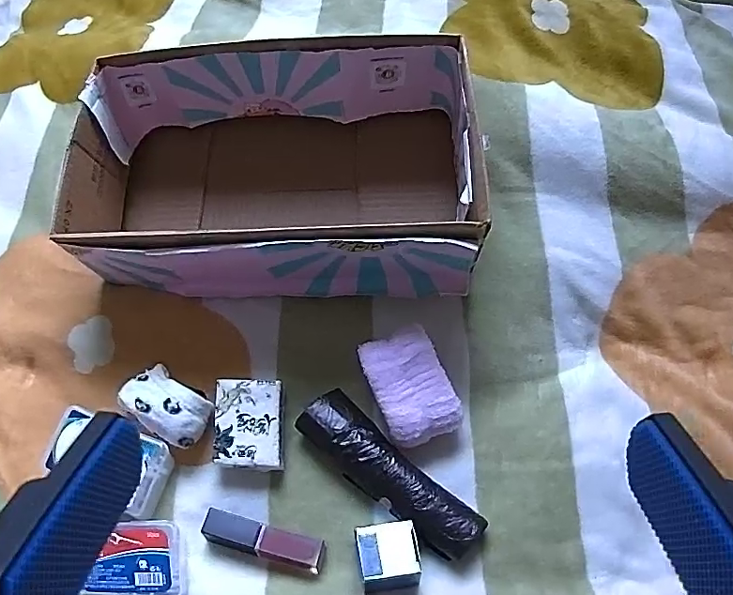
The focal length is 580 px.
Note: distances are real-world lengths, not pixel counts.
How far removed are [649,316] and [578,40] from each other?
29.8 centimetres

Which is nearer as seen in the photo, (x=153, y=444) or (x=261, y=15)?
(x=153, y=444)

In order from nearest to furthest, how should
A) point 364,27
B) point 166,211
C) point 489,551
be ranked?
point 489,551 → point 166,211 → point 364,27

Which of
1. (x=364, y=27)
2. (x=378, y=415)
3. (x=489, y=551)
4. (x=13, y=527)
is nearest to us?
(x=13, y=527)

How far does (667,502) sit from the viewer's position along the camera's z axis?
9.3 centimetres

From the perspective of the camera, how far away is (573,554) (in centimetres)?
34.4

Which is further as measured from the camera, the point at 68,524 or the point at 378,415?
the point at 378,415

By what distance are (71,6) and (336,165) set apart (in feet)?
1.51

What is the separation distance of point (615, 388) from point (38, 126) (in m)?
0.59

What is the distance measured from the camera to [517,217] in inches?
18.23

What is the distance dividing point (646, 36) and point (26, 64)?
0.70m

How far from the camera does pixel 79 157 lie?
409 millimetres

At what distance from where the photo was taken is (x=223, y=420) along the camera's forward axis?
1.265ft

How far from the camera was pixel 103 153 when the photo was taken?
1.452 feet

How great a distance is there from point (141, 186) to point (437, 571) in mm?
397

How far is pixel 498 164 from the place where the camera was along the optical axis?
1.557 ft

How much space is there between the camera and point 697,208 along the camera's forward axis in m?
0.44

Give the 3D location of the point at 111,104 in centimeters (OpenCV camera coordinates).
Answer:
(-22.3, -16.4, 44.5)

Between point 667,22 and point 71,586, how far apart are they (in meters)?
0.69

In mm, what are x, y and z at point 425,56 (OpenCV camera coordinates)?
(47, -190, 427)

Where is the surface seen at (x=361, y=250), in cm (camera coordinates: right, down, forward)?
(-0.3, -3.1, 37.9)

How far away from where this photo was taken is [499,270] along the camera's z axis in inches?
17.63

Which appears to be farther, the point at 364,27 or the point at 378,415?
the point at 364,27
